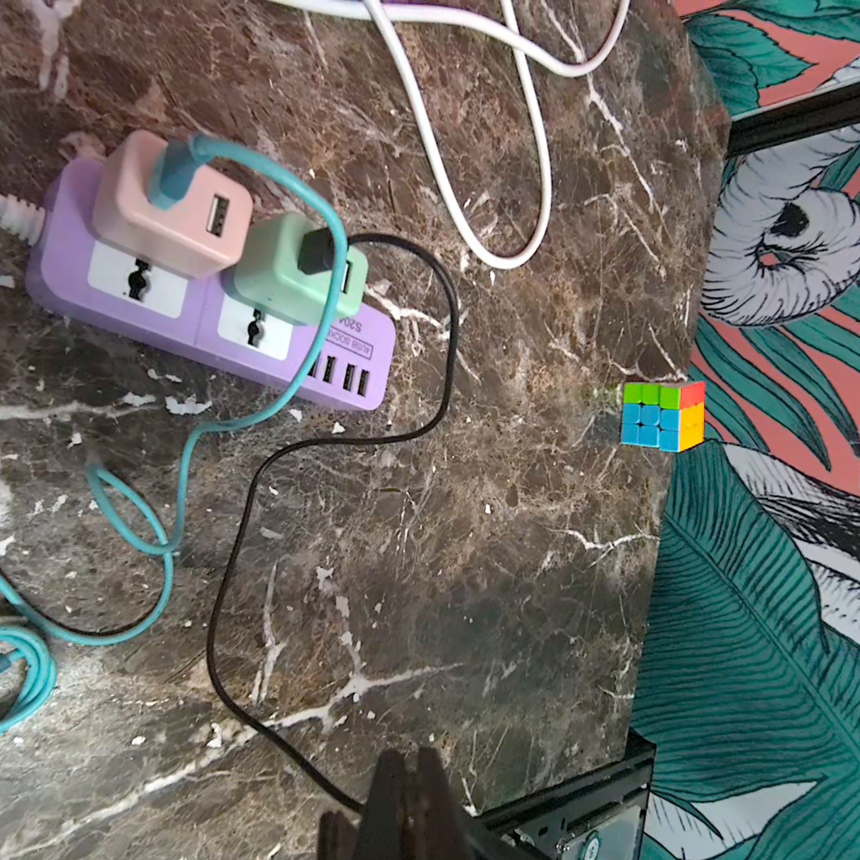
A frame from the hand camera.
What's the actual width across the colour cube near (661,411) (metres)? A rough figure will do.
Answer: 0.07
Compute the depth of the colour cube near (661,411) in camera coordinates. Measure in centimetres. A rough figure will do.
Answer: 50
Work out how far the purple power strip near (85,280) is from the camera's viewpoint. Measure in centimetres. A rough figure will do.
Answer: 19
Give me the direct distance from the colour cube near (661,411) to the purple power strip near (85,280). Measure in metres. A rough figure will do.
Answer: 0.46
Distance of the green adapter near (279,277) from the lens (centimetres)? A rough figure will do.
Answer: 19
